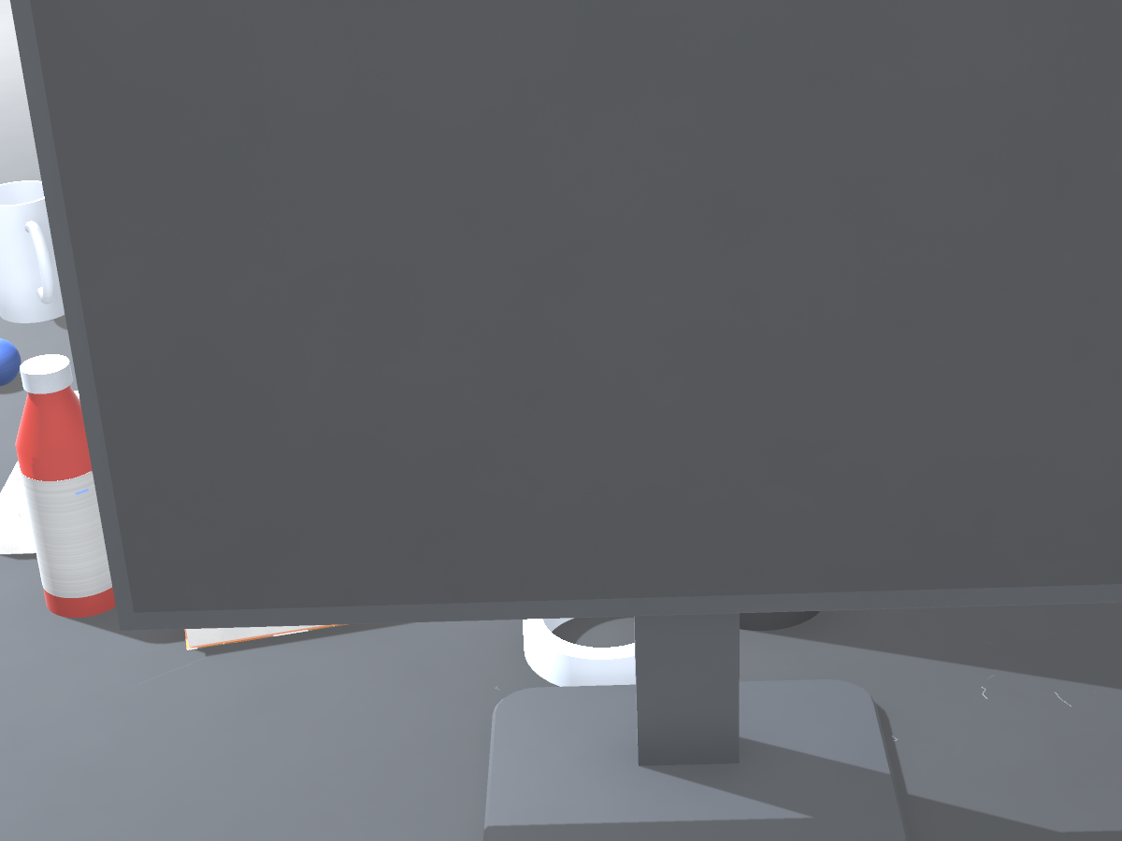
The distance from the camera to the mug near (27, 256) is 63.1 inches.
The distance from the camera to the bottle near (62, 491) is 45.2 inches.
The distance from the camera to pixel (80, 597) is 46.5 inches.
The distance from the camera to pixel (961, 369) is 35.1 inches.
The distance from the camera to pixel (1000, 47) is 32.3 inches.
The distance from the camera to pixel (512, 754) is 40.3 inches.
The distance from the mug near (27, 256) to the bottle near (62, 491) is 20.3 inches.
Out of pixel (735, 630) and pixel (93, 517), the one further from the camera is pixel (93, 517).
